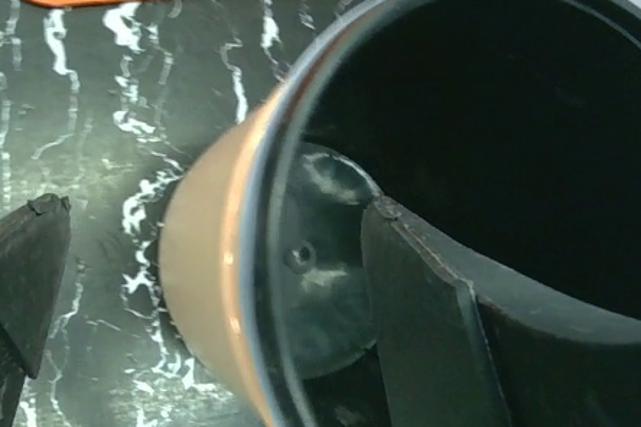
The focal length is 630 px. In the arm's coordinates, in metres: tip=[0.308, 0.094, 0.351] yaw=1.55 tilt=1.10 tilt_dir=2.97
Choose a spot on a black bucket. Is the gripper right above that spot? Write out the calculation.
Black bucket: at (529, 114)
Spot straight below the gripper: (98, 246)
Gap right in the image ≈ 0.216 m
Gap up in the image ≈ 0.066 m
Image right, in the arm's axes = (cos(yaw), sin(yaw)) = (cos(1.55), sin(1.55)) = (0.021, 1.000)
Image up, in the arm's axes = (-sin(yaw), cos(yaw)) = (-1.000, 0.021)
Move = gap right × image right + gap up × image up = 0.216 × (0.021, 1.000) + 0.066 × (-1.000, 0.021) = (-0.061, 0.217) m
Target = tip + move = (0.308, 0.094) + (-0.061, 0.217) = (0.247, 0.311) m
Distance to move = √((-0.061)² + 0.217²) = 0.225 m
Lined up (within 0.02 m)? 0.225 ≥ 0.02, so no
